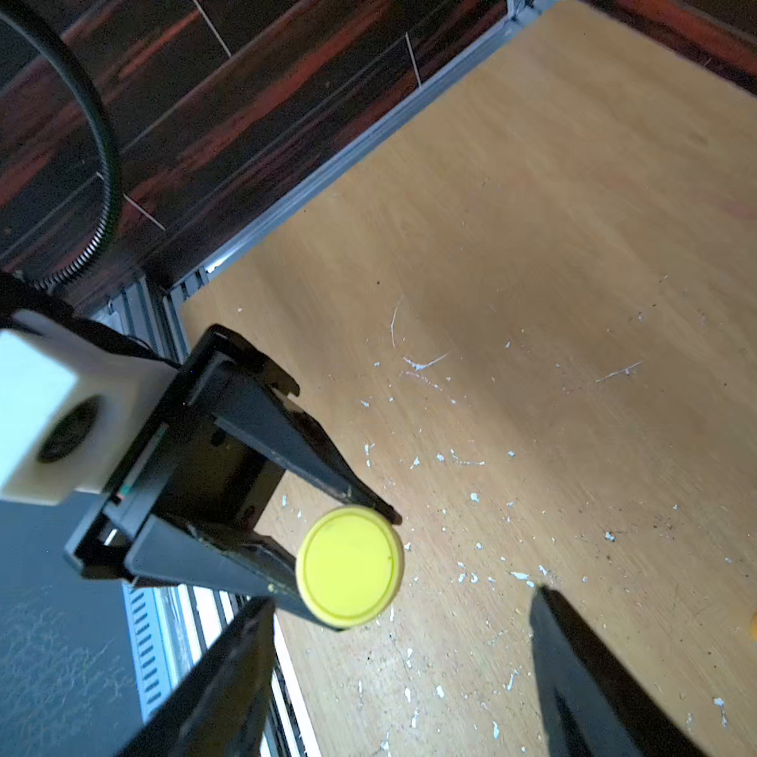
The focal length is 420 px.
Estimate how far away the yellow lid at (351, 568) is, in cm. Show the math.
True size ≈ 3.2 cm
Edge pixels: (311, 529), (387, 604)
Size in pixels = √((387 - 311)² + (604 - 529)²) = 107 px
Depth = focal length × true size / size in pixels = 420 × 3.2 / 107 = 12.6 cm
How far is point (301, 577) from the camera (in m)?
0.132
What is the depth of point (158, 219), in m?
0.645
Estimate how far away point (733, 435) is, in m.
0.351
